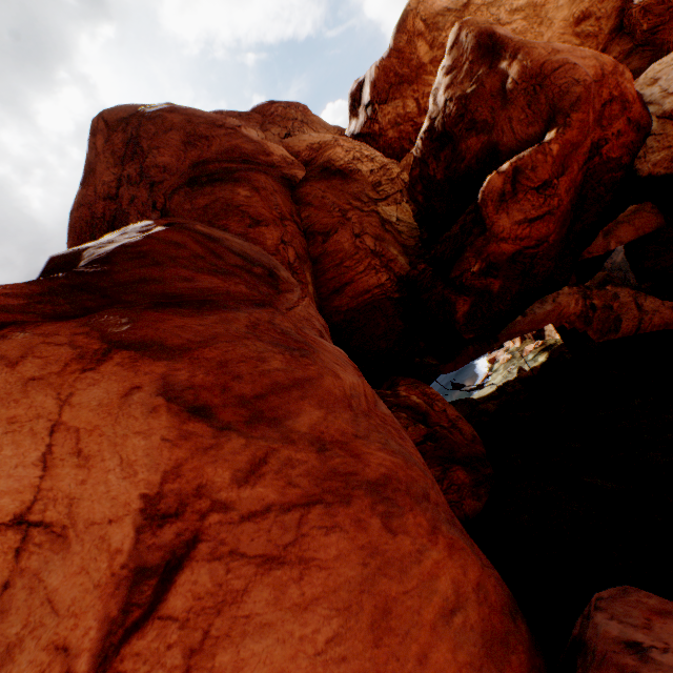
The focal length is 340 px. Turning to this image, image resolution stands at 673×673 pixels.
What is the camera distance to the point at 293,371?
25.8ft

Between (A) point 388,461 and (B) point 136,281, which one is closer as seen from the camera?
(A) point 388,461

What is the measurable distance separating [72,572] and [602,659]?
28.9ft

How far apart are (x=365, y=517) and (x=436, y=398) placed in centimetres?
1135

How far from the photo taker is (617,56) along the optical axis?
911 inches

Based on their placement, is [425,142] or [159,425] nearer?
[159,425]

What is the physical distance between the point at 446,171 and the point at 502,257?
6.31 m

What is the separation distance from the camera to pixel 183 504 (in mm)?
5754

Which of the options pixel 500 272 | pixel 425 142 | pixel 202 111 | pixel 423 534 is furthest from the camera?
pixel 202 111

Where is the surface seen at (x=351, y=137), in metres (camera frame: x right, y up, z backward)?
(1.52, 19.89, -33.59)

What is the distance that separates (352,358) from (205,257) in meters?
13.1

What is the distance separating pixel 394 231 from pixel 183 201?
12.8 meters

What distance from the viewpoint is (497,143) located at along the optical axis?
14727mm

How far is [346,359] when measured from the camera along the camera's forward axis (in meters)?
10.8

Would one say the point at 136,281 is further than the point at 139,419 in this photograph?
Yes

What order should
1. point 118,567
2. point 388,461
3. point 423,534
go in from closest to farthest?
1. point 118,567
2. point 423,534
3. point 388,461

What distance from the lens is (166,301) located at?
9.10 m

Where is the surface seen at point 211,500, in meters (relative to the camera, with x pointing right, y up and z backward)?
(-2.17, -2.85, -5.86)

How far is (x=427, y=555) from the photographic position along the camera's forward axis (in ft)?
21.2

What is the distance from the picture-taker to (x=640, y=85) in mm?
16672

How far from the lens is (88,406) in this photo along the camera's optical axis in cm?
632

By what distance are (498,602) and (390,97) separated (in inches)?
1348

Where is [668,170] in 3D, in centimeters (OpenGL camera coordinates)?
(1510, 754, -1531)
